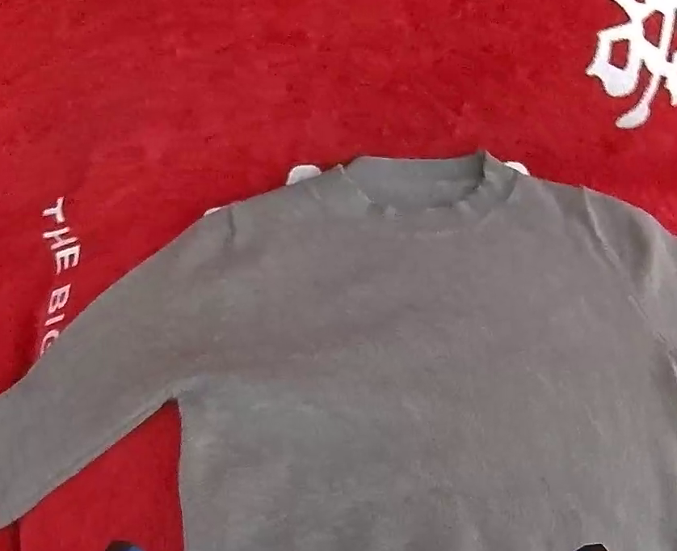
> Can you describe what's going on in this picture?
A grey long-sleeved sweater is spread out on a red, soft-looking cloth with white lettering and a white pattern on it. The sweater's lower part and the ends of its sleeves are out of view. Small dark shapes poke in at the bottom edge, probably the tips of a gripper.
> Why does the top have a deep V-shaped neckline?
It doesn't; the neckline is rounded, with a short raised collar.
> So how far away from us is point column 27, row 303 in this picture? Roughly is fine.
48 centimetres.
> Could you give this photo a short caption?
Sweater laid flat on fabric
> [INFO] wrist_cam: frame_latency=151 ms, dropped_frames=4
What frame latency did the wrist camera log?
The logged frame latency was 151 ms.
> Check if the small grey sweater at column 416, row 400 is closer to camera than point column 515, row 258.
Yes.
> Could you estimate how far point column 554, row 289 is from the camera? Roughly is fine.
42 centimetres.
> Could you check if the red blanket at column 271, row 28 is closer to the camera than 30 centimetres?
No.
